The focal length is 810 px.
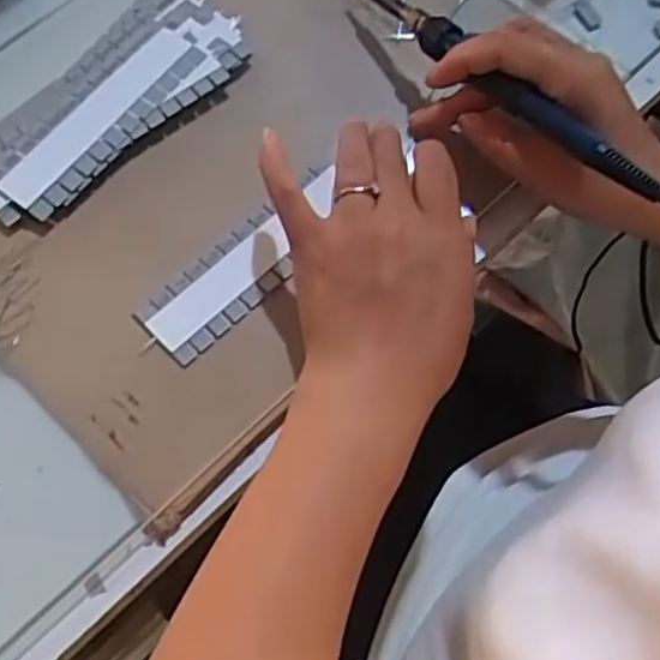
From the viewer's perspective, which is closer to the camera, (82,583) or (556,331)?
(82,583)

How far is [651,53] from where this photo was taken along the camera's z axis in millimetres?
462

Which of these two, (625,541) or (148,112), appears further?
(148,112)

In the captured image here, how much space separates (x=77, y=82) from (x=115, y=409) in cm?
18.2

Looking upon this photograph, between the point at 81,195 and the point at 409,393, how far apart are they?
0.201 metres

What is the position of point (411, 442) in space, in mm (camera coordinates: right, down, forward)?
(34, 47, 341)

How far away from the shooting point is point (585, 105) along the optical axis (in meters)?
0.363

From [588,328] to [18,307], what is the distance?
716mm

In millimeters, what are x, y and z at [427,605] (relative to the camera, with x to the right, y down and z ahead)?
(50, 141, 416)

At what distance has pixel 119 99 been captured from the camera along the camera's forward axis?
1.399ft

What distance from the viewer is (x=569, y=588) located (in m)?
0.275

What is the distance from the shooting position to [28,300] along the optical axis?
402 millimetres

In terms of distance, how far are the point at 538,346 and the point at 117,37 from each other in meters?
0.544

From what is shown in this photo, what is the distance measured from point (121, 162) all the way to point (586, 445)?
311 millimetres

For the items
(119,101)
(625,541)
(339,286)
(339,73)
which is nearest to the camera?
(625,541)

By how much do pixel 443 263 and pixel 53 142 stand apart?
0.212 meters

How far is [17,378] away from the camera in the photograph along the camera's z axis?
0.391m

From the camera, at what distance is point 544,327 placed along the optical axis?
0.851m

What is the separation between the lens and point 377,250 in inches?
13.57

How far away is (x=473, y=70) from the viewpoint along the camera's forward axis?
1.246 feet

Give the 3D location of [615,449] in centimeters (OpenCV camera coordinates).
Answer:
(12.0, 5.0, 33.9)

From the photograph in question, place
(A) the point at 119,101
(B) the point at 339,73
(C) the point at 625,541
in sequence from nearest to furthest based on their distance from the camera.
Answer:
1. (C) the point at 625,541
2. (A) the point at 119,101
3. (B) the point at 339,73

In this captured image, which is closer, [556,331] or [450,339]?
[450,339]
